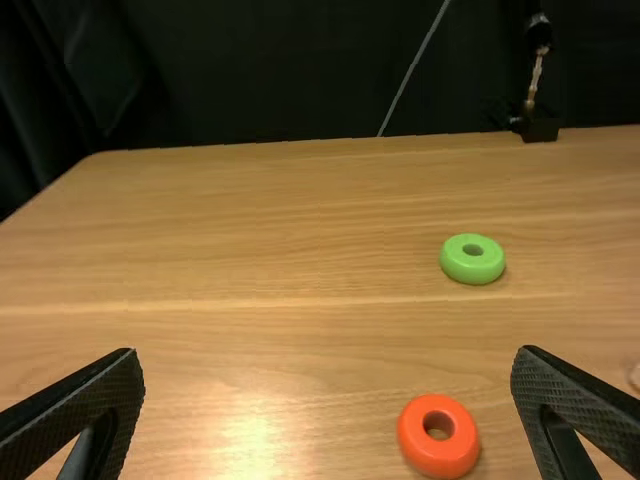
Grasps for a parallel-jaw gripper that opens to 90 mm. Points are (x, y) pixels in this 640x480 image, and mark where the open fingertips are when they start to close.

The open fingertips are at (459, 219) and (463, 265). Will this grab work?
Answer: No

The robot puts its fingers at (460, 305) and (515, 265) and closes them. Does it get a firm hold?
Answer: No

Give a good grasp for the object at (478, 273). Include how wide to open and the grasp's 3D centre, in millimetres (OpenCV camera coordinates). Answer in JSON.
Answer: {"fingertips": [[427, 256], [517, 273]], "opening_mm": 74, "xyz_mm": [127, 23, 336]}

